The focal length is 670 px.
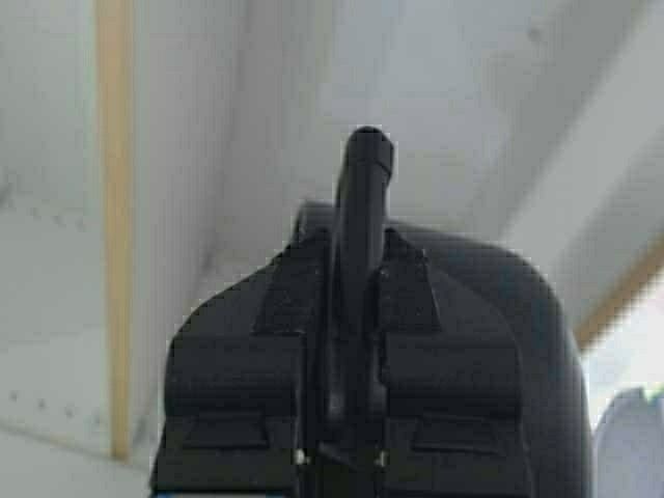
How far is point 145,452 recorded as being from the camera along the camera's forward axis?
0.677m
